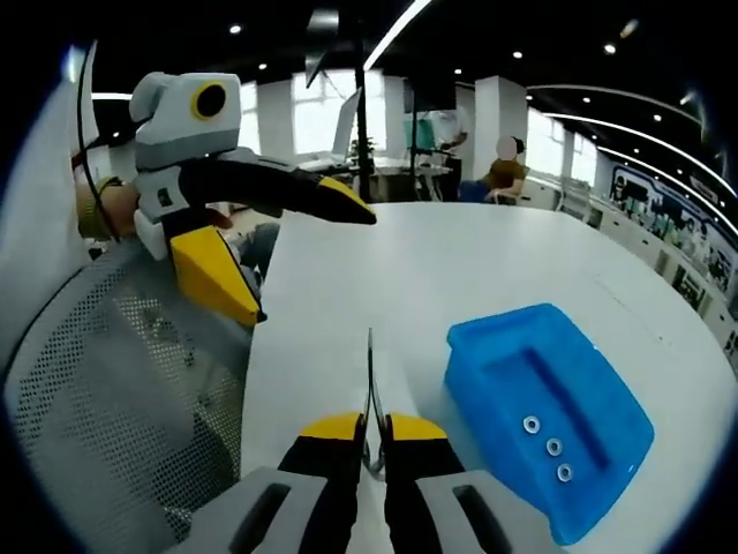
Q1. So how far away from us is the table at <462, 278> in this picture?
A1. 323 millimetres

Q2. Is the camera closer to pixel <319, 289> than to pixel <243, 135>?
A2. Yes

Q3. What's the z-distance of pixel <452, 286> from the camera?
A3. 306 millimetres

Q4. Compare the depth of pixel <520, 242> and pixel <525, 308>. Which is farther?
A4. Pixel <520, 242>

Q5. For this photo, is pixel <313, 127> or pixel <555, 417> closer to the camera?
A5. Pixel <555, 417>

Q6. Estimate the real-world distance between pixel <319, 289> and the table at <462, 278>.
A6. 194 millimetres

